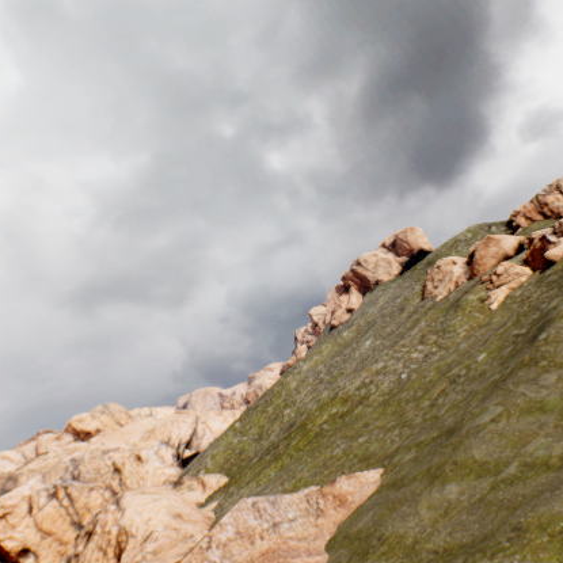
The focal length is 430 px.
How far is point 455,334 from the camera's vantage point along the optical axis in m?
50.4

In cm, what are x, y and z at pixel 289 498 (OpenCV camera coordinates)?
(39, 897, 1966)

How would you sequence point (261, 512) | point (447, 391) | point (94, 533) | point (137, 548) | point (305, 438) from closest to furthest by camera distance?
1. point (261, 512)
2. point (137, 548)
3. point (447, 391)
4. point (94, 533)
5. point (305, 438)

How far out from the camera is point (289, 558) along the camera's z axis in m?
14.6

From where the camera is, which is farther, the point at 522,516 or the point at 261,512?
the point at 261,512

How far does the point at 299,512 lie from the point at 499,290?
43.4 m

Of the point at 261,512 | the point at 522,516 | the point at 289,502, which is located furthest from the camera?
the point at 289,502

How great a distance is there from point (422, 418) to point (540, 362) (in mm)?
10950

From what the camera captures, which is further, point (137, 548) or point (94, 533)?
point (94, 533)

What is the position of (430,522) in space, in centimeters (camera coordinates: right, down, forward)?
(371, 586, 1151)

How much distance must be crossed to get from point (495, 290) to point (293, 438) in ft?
98.0

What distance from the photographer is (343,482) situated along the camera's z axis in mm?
21158

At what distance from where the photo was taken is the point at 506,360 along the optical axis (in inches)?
891

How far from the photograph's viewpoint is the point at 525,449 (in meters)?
12.0

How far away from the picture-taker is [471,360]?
30.8 meters

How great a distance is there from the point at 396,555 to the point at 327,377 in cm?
7045

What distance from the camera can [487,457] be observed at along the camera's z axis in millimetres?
12868

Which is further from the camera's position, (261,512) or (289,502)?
(289,502)

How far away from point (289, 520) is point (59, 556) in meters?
65.2

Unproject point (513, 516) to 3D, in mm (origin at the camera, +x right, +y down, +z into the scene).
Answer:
(4174, 4130, 8290)

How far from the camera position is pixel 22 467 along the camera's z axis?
84719 mm

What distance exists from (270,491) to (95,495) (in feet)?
168

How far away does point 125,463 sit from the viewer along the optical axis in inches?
3079
